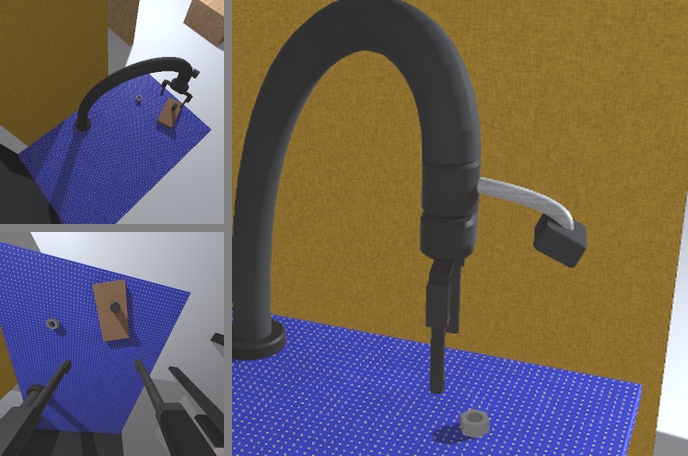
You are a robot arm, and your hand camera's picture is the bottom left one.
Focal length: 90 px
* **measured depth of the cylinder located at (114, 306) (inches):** 9
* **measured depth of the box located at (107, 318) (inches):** 12
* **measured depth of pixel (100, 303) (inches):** 11
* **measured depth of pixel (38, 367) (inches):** 16
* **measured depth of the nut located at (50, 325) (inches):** 12
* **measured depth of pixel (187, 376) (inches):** 66
